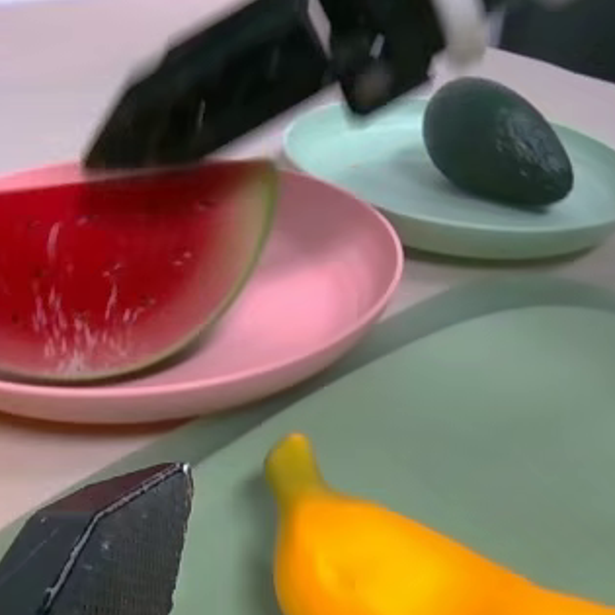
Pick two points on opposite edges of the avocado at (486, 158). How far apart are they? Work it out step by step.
Physical size ≈ 5.7 cm
Opposite edges: (456, 189), (535, 110)
Size in the image = √((535 − 456)² + (189 − 110)²) = 112 px
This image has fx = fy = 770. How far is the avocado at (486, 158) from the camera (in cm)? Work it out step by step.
Distance from the camera = focal length × physical size / size in the image = 770 × 5.7 / 112 = 39.2 cm
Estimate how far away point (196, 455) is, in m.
0.23
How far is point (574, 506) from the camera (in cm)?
23.2
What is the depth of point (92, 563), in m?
0.07
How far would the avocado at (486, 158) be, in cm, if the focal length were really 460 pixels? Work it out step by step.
Distance from the camera = focal length × physical size / size in the image = 460 × 5.7 / 112 = 23.4 cm
